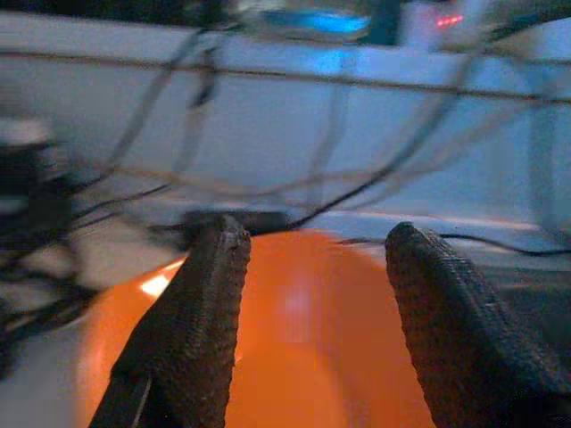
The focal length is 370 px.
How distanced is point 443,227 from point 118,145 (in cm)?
43.1

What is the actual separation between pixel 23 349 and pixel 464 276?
30.3 centimetres

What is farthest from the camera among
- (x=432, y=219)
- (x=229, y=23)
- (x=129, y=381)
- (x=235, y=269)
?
(x=432, y=219)

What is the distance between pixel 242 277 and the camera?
0.09 m

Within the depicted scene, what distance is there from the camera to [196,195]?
0.46 m

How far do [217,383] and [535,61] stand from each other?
0.49 meters

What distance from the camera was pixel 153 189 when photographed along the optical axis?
0.46m

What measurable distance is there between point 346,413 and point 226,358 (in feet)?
0.57

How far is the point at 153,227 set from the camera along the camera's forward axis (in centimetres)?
44.4

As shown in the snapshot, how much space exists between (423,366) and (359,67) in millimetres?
389

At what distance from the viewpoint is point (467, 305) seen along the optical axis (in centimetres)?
6.4

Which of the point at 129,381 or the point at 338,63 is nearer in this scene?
the point at 129,381

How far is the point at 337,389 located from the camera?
230 mm

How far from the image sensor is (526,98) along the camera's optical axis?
1.358 ft

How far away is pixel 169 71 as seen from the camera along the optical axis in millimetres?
405

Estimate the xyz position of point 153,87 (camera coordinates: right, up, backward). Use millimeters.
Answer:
(-152, 155, -412)

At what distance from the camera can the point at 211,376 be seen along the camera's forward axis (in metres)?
0.07

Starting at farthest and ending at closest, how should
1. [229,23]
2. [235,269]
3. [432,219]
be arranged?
[432,219], [229,23], [235,269]

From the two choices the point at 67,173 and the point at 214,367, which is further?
the point at 67,173

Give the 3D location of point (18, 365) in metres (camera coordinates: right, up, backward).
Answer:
(-0.180, -0.097, -0.245)

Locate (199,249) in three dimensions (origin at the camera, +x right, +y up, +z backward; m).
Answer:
(-0.020, -0.007, -0.084)

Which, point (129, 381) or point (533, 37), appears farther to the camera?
point (533, 37)

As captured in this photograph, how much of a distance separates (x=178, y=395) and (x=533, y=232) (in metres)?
0.56
